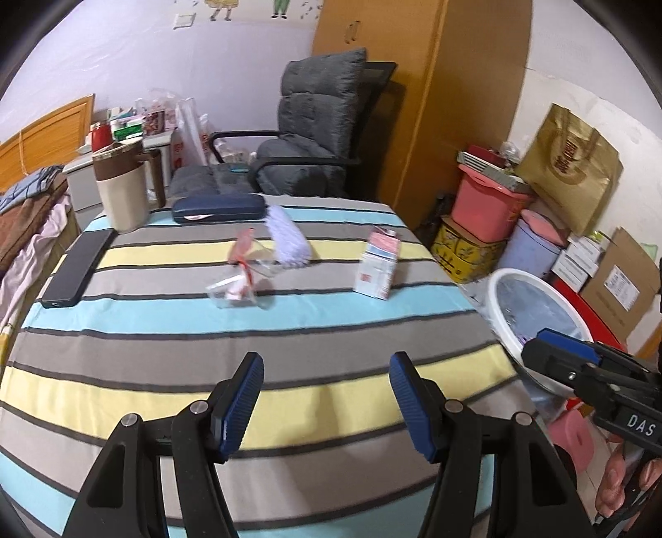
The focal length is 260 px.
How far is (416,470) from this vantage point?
142mm

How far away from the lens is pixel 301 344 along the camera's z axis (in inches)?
8.48

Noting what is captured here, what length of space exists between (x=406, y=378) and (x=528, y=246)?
31.99 inches

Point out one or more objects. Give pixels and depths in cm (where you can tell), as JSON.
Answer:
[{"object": "dark blue case", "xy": [217, 209], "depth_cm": 33.7}, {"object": "striped tablecloth", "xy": [290, 331], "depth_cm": 22.3}, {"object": "black phone", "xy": [77, 269]}, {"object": "crumpled clear plastic wrapper", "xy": [240, 273]}, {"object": "grey office chair", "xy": [315, 141], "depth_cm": 58.4}, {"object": "gold paper bag", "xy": [569, 166]}]

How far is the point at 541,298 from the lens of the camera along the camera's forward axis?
347 mm

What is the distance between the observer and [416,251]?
367 mm

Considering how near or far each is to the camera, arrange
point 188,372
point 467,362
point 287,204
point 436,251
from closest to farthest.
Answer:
point 188,372
point 467,362
point 287,204
point 436,251

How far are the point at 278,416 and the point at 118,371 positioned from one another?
14.2 centimetres

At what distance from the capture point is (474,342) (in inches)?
9.72

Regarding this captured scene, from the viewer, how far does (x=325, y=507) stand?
117mm

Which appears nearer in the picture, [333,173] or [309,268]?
[309,268]

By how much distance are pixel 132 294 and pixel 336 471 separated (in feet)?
0.84

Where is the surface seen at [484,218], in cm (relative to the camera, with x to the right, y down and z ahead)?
(49.8, -22.9, 68.2)

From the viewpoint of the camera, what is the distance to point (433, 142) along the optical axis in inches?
23.57

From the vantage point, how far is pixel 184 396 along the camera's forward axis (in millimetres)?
156

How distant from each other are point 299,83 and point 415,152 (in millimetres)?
381

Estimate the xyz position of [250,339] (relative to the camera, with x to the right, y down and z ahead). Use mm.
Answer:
(-67, 43, 209)

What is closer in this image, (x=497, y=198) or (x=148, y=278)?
(x=148, y=278)
